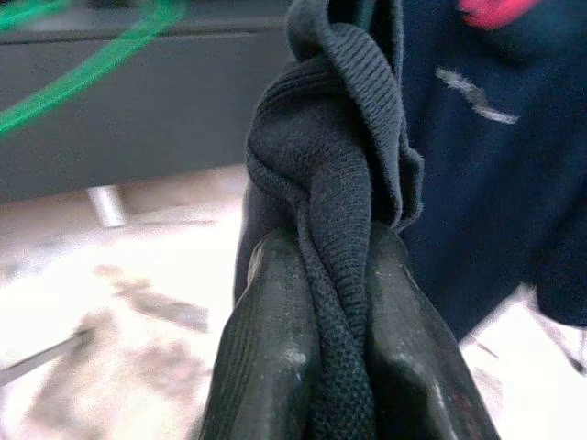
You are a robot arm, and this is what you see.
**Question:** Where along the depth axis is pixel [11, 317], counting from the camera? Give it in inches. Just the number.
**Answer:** 30.5

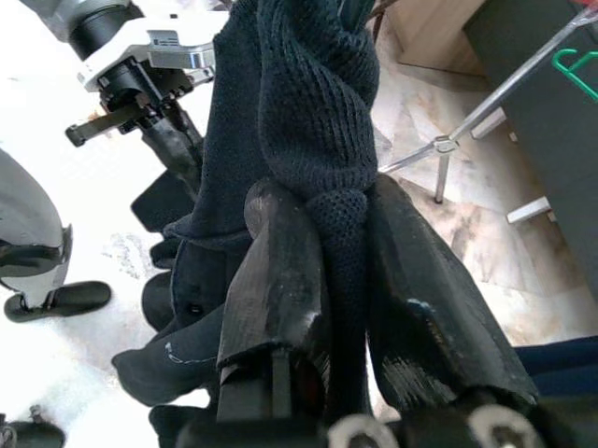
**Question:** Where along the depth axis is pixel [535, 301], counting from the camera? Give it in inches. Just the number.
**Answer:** 50.5

